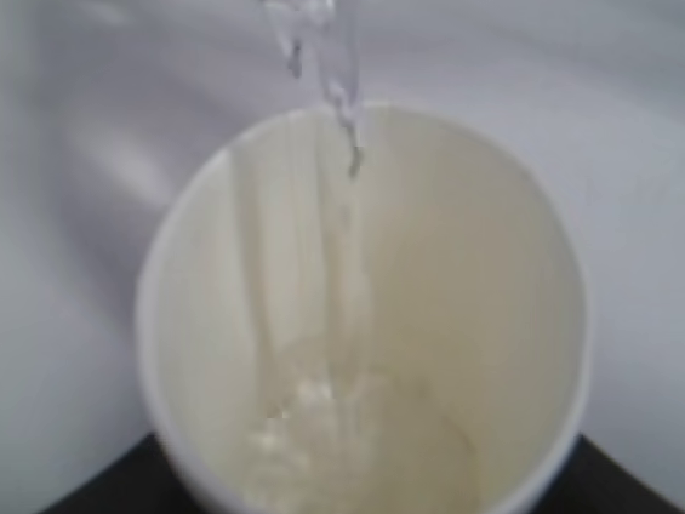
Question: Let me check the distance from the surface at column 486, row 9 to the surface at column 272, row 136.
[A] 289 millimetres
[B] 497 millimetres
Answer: A

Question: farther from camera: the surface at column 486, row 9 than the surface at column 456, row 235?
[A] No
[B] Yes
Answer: B

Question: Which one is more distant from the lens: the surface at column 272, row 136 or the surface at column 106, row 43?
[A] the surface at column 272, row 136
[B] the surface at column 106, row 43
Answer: B

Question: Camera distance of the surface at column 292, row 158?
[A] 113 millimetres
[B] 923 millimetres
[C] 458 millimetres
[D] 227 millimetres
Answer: A

